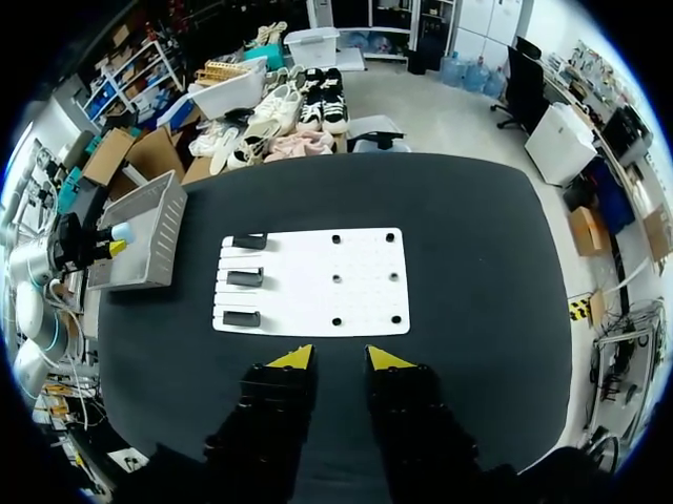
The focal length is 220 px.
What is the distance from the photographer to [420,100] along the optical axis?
5.302 feet

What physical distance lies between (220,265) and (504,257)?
491 millimetres

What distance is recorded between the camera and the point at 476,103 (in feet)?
5.33

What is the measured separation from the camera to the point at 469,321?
288mm

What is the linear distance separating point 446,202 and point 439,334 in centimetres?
22.8

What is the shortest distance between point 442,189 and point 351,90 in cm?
207.3

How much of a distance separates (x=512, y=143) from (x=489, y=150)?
0.45 metres

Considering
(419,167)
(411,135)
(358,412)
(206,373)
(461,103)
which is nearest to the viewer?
(358,412)

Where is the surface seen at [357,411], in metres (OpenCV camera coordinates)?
(0.022, 0.208, 0.262)

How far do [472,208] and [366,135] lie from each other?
1038mm

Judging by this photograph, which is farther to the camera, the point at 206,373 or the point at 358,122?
the point at 358,122

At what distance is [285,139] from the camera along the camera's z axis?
67.7 centimetres

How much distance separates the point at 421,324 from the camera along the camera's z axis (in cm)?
29.3

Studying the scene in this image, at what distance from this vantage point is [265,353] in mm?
293

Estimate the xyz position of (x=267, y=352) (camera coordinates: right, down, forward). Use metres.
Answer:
(-0.107, 0.130, 0.293)

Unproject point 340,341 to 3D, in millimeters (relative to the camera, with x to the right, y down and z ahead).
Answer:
(-1, 108, 294)

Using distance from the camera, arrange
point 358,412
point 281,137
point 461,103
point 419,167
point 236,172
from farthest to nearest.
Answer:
point 461,103 > point 281,137 > point 236,172 > point 419,167 > point 358,412

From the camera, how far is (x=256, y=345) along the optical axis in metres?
0.30

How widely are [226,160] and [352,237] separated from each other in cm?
72.1

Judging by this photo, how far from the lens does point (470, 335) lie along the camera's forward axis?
282 mm

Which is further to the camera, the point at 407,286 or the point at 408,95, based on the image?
the point at 408,95

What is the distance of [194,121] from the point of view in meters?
1.26

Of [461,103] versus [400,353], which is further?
[461,103]
